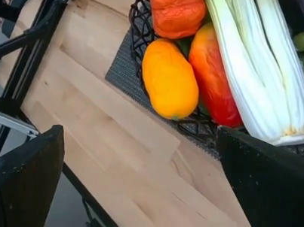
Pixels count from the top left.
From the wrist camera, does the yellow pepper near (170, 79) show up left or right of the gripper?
right
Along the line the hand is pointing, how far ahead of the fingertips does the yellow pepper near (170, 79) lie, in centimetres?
15
